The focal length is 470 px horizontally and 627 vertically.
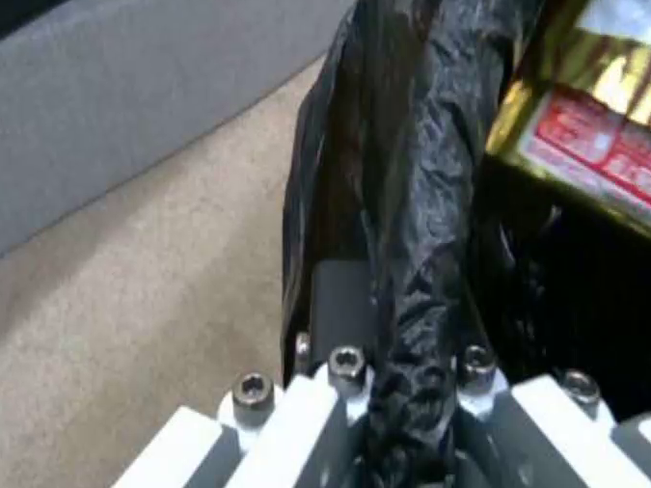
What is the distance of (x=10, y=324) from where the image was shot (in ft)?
1.594

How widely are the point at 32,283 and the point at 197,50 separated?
273 millimetres

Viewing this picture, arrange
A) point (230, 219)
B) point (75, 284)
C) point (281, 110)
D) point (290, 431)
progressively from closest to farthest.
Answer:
1. point (290, 431)
2. point (75, 284)
3. point (230, 219)
4. point (281, 110)

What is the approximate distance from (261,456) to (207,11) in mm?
559

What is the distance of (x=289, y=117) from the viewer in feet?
2.270

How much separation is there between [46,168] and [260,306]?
255 mm

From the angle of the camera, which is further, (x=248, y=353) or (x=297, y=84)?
(x=297, y=84)

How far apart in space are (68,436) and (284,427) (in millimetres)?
436

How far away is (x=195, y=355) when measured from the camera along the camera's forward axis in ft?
1.599

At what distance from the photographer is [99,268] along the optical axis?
0.531 meters

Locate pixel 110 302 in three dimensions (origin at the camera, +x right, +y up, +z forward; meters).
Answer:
(-0.231, -0.047, 0.510)

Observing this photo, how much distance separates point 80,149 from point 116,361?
0.186 metres

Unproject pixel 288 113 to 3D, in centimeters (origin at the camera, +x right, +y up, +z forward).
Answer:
(-5.3, 14.5, 69.6)

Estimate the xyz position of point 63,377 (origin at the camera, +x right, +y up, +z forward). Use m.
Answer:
(-0.257, -0.098, 0.463)

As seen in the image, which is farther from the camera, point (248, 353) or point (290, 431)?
point (248, 353)

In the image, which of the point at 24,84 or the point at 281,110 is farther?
the point at 281,110

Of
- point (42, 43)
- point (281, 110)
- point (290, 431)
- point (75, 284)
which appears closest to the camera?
point (290, 431)

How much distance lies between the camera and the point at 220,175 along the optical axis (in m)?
0.620

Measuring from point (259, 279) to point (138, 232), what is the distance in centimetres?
15.3

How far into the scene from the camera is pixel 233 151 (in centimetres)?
64.3

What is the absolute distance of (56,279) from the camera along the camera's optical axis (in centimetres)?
51.8

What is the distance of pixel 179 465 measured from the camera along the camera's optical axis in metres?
0.074

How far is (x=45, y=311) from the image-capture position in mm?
497
